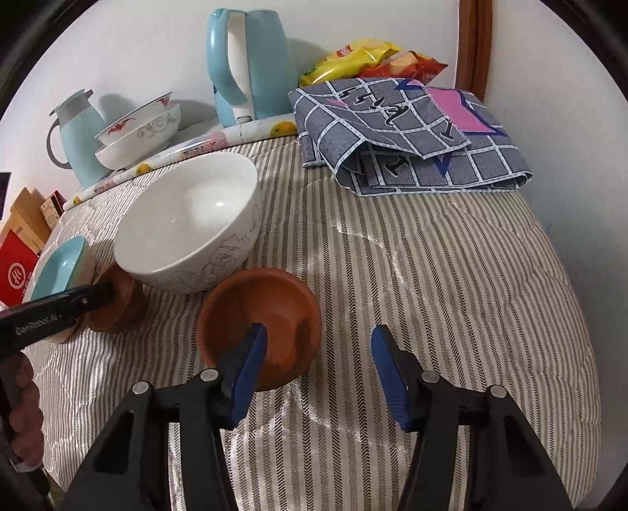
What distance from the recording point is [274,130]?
282mm

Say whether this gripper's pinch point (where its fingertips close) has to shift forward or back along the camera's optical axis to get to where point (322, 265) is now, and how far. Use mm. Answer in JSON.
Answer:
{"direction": "forward", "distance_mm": 46}

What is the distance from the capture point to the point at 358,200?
21.1cm

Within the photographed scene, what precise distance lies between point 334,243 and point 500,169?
205 mm

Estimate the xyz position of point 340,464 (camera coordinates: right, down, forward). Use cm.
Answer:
(1.2, 10.8, 10.0)

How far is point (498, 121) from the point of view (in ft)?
0.687

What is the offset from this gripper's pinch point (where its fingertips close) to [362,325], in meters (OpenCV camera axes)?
(0.026, 0.000, 0.019)

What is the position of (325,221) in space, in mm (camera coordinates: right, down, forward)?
(6, -39, 199)

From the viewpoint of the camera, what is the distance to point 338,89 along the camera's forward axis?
0.776 feet

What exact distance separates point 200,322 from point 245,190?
3.86 inches

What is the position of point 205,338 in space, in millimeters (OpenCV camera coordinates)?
(-64, 39, 121)

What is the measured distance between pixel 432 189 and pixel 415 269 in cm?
10.1

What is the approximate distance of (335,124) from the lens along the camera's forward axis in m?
0.184

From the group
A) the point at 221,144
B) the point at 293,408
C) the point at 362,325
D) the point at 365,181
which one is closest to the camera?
the point at 293,408

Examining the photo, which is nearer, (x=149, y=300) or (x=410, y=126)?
(x=149, y=300)

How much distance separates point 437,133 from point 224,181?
0.229 meters

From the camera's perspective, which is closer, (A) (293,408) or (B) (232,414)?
(B) (232,414)

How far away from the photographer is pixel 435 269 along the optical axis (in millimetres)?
166

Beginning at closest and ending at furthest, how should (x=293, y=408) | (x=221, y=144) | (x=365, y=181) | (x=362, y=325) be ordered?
(x=293, y=408), (x=362, y=325), (x=365, y=181), (x=221, y=144)

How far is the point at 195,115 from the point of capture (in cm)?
40.4

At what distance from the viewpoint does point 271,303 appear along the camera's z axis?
0.145m

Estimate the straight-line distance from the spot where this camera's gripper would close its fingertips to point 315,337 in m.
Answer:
0.011

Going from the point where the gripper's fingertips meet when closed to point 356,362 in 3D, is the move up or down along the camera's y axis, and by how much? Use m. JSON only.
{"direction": "down", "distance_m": 0.020}

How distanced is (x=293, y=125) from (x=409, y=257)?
23.2cm

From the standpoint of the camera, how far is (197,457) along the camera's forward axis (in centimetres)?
4.0

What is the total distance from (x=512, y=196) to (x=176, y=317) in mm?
362

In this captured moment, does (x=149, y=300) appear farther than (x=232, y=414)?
Yes
